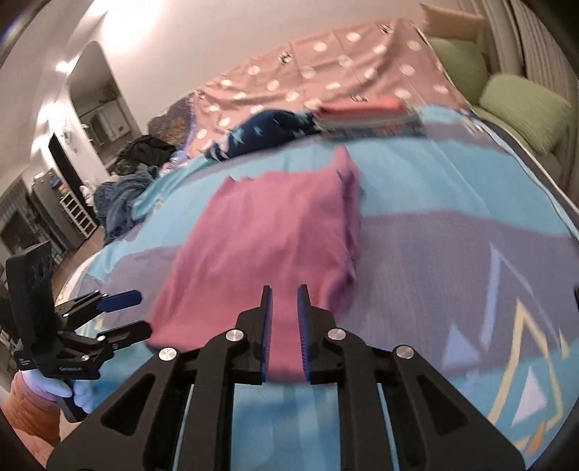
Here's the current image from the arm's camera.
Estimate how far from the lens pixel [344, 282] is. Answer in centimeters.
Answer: Maybe 17.1 centimeters.
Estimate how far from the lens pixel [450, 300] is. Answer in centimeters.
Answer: Maybe 13.0 centimeters.
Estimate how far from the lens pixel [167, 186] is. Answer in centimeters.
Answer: Maybe 90.5 centimeters.
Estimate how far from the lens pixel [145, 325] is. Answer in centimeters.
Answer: Maybe 15.0 centimeters.
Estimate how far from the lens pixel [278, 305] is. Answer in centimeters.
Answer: Maybe 17.5 centimeters.
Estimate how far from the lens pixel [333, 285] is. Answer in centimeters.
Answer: Maybe 16.4 centimeters.
